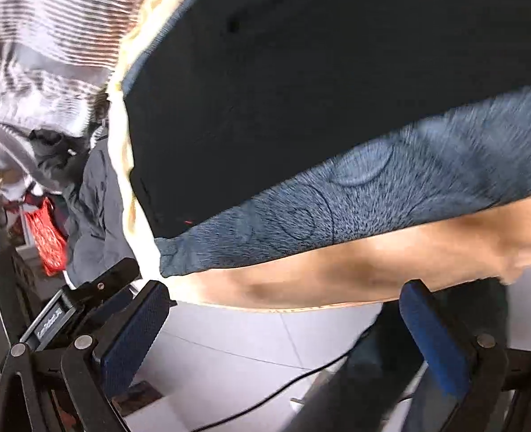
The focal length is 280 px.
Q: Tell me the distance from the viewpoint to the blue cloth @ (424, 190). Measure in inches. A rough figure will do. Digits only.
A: 5
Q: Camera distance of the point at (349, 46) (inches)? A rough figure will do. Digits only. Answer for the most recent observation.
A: 6
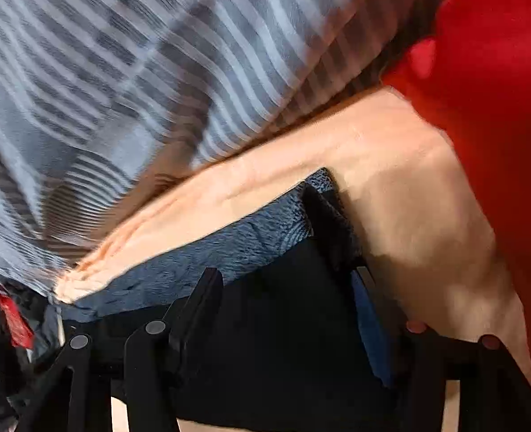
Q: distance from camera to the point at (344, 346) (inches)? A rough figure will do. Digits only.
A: 5
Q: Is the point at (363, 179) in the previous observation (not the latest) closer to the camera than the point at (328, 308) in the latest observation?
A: No
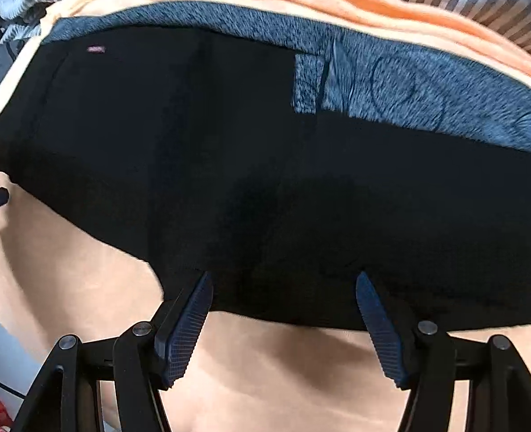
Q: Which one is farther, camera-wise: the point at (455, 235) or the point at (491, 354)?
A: point at (455, 235)
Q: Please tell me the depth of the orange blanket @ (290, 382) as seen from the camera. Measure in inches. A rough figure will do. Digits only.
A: 6
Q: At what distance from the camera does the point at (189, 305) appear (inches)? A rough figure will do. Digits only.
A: 4
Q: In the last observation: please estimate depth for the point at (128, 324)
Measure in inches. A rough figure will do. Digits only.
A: 7
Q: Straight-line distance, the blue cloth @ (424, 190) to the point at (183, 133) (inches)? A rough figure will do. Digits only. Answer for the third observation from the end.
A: 10
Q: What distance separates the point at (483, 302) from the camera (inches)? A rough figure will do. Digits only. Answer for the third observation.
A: 5
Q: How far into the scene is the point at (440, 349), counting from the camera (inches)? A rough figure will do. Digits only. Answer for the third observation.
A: 2
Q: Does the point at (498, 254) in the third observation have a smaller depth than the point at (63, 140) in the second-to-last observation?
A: Yes
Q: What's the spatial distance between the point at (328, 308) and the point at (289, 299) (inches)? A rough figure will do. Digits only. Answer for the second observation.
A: 1
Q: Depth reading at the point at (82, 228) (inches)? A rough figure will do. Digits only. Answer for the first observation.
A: 29
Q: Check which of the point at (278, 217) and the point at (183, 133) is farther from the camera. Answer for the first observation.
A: point at (183, 133)
